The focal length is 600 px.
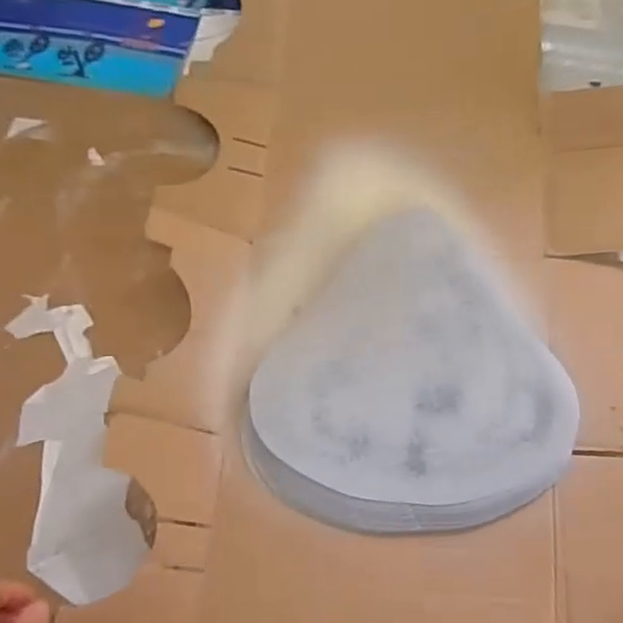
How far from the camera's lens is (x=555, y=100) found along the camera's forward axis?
0.793m

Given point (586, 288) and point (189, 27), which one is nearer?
point (586, 288)

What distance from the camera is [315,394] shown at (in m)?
0.650

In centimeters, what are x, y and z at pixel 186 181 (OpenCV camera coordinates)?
(-14.3, -14.9, 78.4)

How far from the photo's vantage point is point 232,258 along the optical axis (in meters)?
0.758

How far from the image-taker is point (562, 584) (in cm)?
55.4

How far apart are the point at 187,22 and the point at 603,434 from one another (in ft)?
2.667

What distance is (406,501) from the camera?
23.56 inches

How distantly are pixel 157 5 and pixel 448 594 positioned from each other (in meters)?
0.907

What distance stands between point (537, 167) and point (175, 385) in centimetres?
52.2

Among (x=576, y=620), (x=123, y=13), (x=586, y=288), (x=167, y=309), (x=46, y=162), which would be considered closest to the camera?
(x=576, y=620)

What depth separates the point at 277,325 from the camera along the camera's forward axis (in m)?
0.742

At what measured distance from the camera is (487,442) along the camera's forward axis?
2.002ft

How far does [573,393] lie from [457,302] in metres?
0.166

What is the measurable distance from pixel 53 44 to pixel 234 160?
0.356 m

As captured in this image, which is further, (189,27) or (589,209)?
(189,27)

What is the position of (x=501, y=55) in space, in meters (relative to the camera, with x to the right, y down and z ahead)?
(0.264, -0.347, 0.846)

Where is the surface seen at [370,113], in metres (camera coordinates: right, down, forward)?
(0.087, -0.268, 0.873)

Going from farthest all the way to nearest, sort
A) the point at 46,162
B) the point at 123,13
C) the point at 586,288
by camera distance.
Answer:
the point at 123,13 > the point at 46,162 > the point at 586,288

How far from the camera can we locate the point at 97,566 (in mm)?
630

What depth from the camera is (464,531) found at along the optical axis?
0.584 meters

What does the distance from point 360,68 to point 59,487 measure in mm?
666

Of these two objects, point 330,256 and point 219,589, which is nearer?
point 219,589
